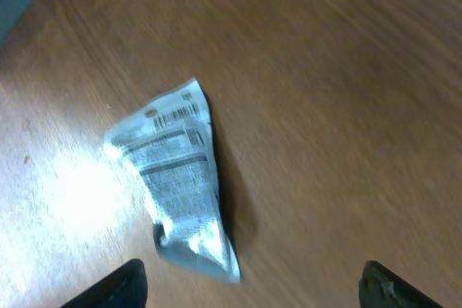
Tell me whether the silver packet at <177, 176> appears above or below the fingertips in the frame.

The silver packet at <177, 176> appears above the fingertips in the frame.

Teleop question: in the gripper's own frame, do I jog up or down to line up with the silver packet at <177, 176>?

It's down.

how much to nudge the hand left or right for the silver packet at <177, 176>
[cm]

Close to 4.7 cm left.

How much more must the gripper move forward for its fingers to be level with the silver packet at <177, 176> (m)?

0.103 m or so.

